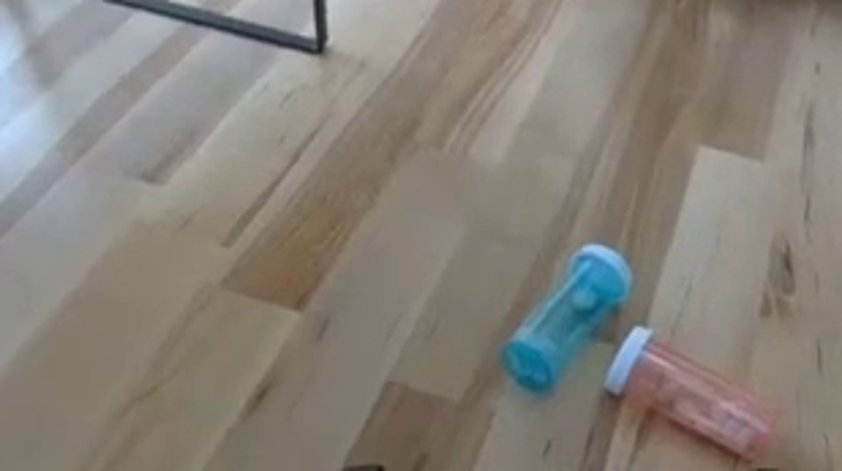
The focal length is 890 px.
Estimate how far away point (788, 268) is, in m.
0.391
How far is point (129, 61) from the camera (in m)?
0.449
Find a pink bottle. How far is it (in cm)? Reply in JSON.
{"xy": [696, 396], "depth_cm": 32.6}
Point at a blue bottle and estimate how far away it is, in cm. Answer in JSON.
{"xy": [568, 317], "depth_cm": 34.6}
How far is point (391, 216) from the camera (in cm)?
39.2
